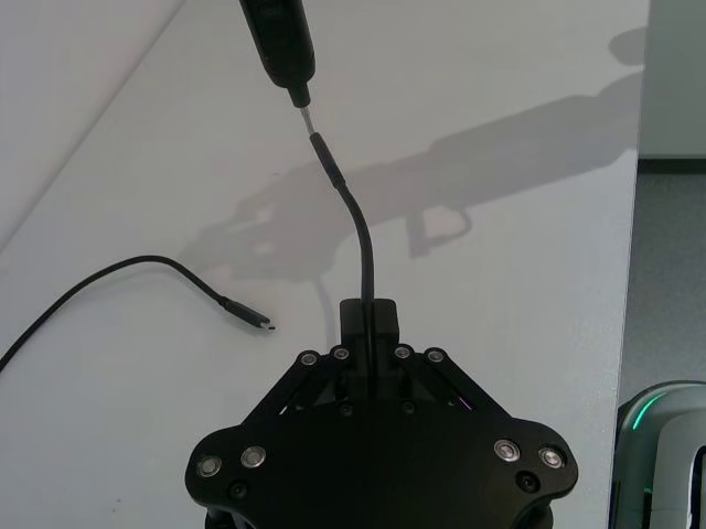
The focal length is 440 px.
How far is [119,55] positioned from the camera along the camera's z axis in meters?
0.493

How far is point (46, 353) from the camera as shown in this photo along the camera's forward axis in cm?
25.9

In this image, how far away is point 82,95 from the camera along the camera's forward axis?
446 mm

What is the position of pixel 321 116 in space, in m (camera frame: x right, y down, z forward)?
(-0.028, -0.117, 0.358)

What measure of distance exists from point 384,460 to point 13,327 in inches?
11.40

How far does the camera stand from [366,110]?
13.74 inches

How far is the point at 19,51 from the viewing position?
387 millimetres

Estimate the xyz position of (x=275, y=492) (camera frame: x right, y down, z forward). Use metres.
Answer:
(-0.018, 0.052, 0.095)

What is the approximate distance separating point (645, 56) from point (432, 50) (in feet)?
0.536

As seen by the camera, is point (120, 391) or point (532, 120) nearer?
point (120, 391)

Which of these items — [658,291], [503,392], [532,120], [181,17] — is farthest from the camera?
[658,291]

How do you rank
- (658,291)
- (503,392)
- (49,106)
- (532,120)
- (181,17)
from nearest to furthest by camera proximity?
(503,392)
(532,120)
(49,106)
(181,17)
(658,291)

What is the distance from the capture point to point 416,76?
1.195 ft

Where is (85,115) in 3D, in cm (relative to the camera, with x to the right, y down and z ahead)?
(-28.1, -14.9, 44.9)

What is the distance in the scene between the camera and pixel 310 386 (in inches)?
5.59

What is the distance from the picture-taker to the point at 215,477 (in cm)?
9.9

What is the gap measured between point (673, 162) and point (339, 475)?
1.470 meters

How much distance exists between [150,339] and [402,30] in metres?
0.361

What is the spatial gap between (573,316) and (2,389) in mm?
316

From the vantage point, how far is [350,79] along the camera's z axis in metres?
0.385

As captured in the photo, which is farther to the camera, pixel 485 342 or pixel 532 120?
pixel 532 120

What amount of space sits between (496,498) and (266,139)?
31.6 cm
